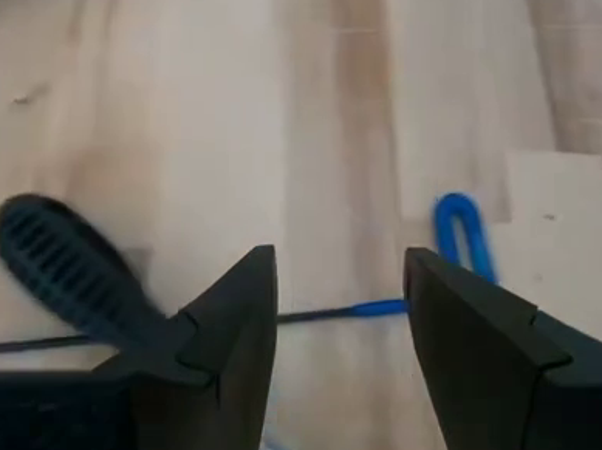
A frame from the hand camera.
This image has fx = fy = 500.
Say how far the tool tip is from the blue T-handle key at (460, 238).
[A] 10.6 inches [B] 6.2 inches [C] 2.2 inches [D] 3.7 inches
[D]
How far should the hand move laterally to line up with the small black screwdriver at (67, 268)?
[A] left by 3.1 inches [B] right by 3.1 inches
[A]
